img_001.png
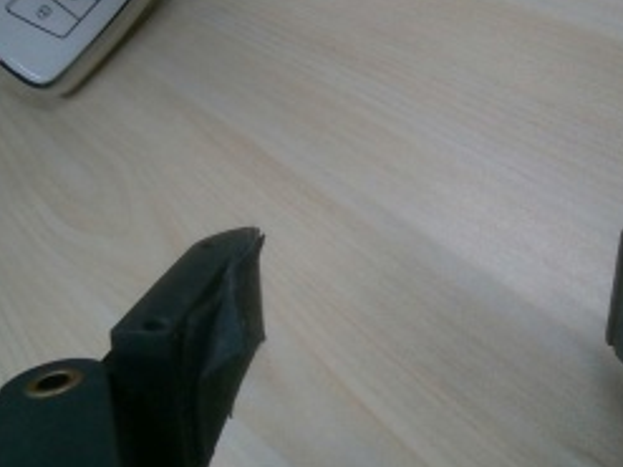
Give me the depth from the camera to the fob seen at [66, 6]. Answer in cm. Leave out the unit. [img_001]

22.7

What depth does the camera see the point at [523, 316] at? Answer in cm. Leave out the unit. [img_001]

12.7

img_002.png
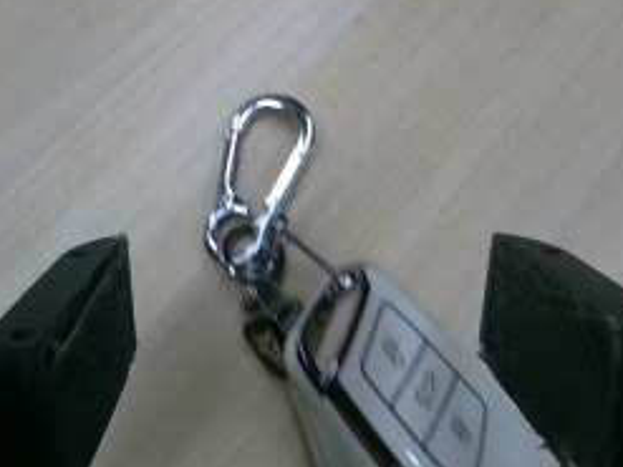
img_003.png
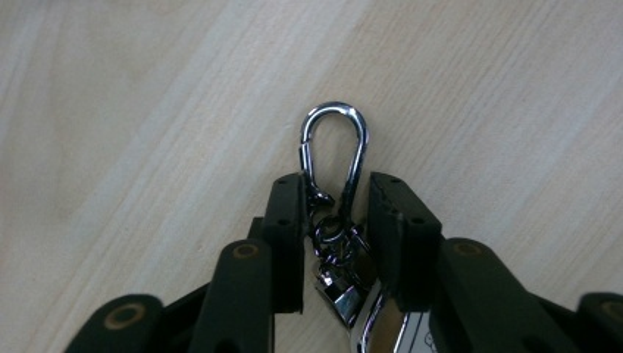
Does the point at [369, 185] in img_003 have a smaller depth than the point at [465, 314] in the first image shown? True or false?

true

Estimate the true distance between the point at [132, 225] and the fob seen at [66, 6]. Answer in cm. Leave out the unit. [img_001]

9.9

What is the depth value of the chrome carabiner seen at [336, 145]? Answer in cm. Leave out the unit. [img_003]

11.0

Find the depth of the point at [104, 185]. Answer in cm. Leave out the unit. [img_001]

21.0

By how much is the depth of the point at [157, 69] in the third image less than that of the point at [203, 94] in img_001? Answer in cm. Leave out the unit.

10.0

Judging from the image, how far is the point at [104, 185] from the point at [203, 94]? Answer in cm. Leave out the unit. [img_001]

4.9

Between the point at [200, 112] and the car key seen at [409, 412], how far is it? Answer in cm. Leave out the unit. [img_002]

9.2

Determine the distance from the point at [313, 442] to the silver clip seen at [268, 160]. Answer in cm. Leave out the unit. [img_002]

7.3

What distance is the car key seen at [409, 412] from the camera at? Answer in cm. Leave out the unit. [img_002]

11.6

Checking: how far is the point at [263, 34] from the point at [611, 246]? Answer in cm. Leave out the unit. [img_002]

11.5

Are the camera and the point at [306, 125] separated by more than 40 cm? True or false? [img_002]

false

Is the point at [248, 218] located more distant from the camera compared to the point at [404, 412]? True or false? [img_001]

true

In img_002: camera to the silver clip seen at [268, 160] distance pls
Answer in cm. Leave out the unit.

14.8

